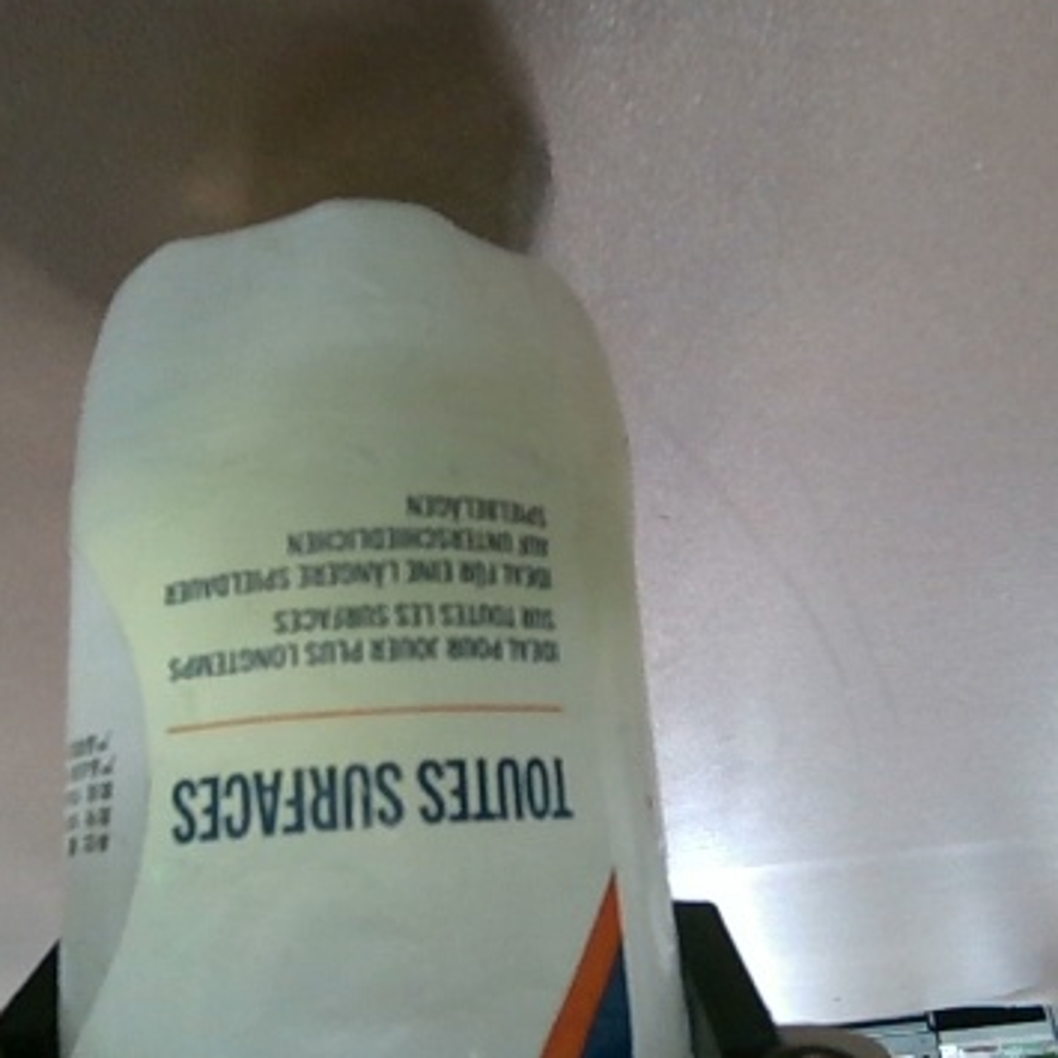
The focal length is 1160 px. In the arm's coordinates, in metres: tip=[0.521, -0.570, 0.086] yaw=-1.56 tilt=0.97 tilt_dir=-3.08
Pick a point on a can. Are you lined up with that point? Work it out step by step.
Can: at (353, 800)
Where the gripper would land if lowered straight down: (372, 423)
Error right in the picture ≈ 0.001 m
Error up in the picture ≈ 0.064 m (as if seen from straight overhead; perspective puts the point's pixel below the landing spot)
Picture right, in the arm's axes = (cos(yaw), sin(yaw)) = (cos(-1.56), sin(-1.56)) = (0.011, -1.000)
Picture up, in the arm's axes = (-sin(yaw), cos(yaw)) = (1.000, 0.011)
Move = error right · picture right + error up · picture up = 0.001 · (0.011, -1.000) + 0.064 · (1.000, 0.011) = (0.064, 0.000) m
Goal = tip + move = (0.521, -0.570) + (0.064, 0.000) = (0.585, -0.570) m
Length of the move = √(0.064² + 0.000²) = 0.064 m
Lined up (within 0.02 m)? 0.064 ≥ 0.02, so no
